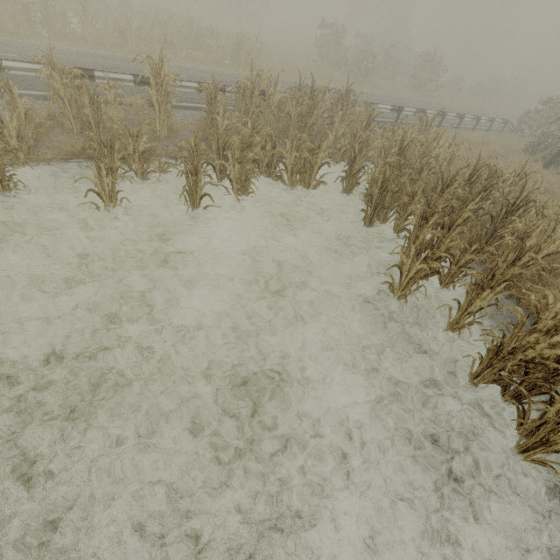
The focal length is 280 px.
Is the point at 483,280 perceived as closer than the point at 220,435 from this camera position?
No

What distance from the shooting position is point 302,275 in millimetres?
5863

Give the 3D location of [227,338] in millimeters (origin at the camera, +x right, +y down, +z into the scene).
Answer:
(-867, 953, 4586)

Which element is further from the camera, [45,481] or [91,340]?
[91,340]

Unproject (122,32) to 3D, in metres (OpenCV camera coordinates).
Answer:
(-9.19, -14.46, 16.38)

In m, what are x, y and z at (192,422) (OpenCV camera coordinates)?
(-1.13, 1.83, 3.61)

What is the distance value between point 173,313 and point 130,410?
1606 mm

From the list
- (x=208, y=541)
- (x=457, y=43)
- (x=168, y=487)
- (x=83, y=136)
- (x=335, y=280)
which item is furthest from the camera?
(x=457, y=43)

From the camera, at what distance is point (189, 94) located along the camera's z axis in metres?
10.9

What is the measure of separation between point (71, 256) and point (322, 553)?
585cm

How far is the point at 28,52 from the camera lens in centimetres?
1039

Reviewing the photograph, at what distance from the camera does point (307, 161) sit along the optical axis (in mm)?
7387

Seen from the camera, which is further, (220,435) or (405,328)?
(405,328)

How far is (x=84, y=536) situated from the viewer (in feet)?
8.87

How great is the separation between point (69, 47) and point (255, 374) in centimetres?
1726

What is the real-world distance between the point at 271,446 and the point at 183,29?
26451 mm

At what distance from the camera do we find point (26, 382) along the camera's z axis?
3.55m

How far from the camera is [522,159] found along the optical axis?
13.7m

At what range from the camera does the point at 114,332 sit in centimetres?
427

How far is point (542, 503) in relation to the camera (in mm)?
3381

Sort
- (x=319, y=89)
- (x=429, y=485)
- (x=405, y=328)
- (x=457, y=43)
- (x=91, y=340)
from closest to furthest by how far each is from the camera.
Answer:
(x=429, y=485), (x=91, y=340), (x=405, y=328), (x=319, y=89), (x=457, y=43)
